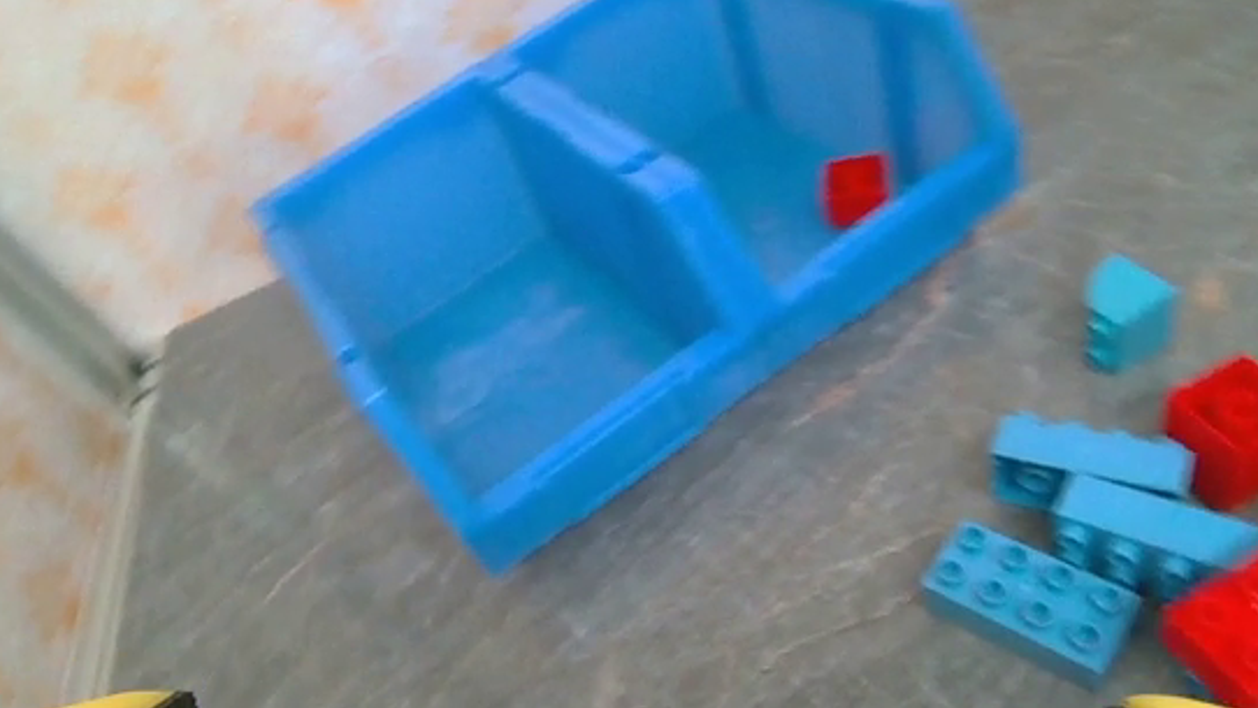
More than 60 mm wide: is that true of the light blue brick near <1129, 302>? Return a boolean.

False

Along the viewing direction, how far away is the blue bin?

Approx. 542 mm

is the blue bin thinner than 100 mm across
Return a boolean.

False

